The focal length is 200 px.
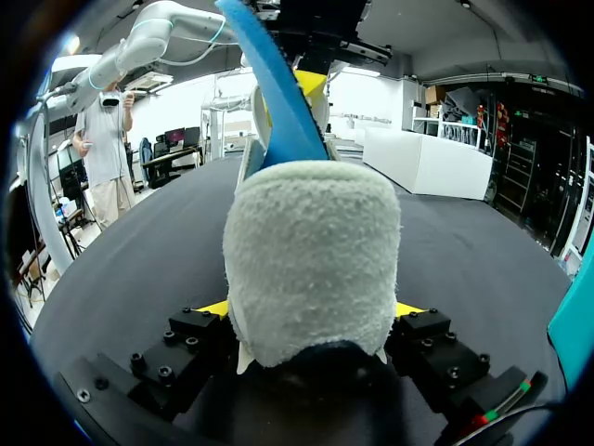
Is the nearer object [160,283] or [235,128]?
[160,283]

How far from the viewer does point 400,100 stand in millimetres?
3708

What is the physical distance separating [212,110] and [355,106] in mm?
3479

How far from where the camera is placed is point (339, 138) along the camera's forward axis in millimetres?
2145

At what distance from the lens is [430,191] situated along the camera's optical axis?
402mm

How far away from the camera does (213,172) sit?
56.4 centimetres

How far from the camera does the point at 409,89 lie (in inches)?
139.19

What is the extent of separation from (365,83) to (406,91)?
3.596ft

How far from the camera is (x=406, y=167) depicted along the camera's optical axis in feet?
1.355

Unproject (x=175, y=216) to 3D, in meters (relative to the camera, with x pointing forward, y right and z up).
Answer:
(0.283, -0.237, 0.022)

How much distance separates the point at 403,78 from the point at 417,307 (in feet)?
18.102

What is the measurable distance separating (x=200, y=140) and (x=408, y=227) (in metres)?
2.364

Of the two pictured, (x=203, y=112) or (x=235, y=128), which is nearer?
(x=203, y=112)

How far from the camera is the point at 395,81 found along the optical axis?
351.4 centimetres

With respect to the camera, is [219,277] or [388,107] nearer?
[219,277]

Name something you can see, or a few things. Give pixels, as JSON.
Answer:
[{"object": "blue insole", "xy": [275, 103]}]

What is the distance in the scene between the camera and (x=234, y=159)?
777mm

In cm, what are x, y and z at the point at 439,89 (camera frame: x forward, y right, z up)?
(285.1, 292.3, 316.2)
